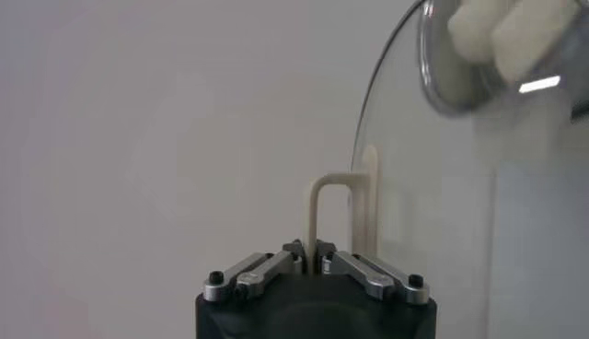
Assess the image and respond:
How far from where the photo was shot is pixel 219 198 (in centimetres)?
53.3

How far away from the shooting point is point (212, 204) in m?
0.533

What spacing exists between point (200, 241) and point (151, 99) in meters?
0.266

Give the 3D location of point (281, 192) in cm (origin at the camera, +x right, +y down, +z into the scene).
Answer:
(-2.6, 3.9, 53.1)

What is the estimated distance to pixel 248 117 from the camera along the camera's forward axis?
1.745ft

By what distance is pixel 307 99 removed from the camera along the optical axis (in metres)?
0.530

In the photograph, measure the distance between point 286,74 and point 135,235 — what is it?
39.2 cm

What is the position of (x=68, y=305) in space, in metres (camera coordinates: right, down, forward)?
(-0.411, 0.243, 0.541)

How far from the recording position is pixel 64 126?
1.783 feet

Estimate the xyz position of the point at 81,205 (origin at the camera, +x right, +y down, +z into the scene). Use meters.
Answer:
(-0.387, 0.063, 0.541)

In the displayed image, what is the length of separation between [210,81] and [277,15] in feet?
0.544

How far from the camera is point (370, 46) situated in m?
0.527

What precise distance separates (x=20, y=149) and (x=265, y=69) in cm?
46.9

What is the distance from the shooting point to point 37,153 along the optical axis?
1.787 ft

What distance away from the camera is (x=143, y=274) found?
53.8 centimetres

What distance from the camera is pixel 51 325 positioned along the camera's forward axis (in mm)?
543

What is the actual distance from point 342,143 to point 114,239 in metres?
0.443

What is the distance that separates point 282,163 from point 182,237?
22.0 centimetres
